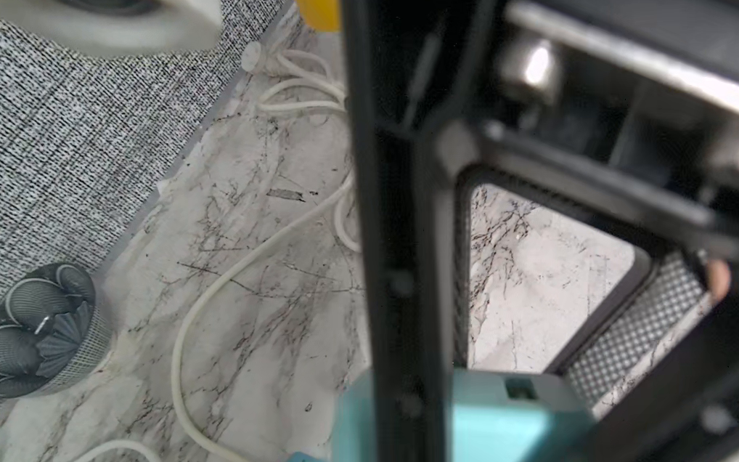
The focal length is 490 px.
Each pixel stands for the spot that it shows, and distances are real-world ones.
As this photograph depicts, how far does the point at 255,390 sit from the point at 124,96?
32.9 centimetres

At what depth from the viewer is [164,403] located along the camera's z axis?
0.416 meters

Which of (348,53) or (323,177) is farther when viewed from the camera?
(323,177)

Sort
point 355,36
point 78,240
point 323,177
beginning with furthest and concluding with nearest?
point 78,240
point 323,177
point 355,36

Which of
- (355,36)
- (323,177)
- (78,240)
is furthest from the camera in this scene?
(78,240)

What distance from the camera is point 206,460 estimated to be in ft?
1.247

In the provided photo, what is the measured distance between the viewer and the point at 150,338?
45.1cm

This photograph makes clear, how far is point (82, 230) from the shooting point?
1.769 feet

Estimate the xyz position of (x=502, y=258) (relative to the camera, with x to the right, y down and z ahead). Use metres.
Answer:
(0.109, 0.021, 0.378)

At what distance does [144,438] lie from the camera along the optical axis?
0.407 m

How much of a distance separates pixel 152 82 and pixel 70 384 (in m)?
0.293

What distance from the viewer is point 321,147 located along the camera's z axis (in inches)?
19.40

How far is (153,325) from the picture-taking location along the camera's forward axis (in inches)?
18.01

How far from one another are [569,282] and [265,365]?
0.249 metres

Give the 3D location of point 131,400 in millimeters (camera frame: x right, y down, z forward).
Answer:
(-195, 135, 428)

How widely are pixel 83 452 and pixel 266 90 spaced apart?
0.359 m

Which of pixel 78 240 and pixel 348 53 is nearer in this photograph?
pixel 348 53

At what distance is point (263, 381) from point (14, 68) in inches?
13.47

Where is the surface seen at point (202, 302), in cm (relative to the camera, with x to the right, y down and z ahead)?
(-14.1, 6.2, 44.9)

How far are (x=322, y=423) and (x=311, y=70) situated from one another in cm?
34.6

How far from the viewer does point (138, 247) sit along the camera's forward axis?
0.507 meters

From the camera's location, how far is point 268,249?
1.495 feet
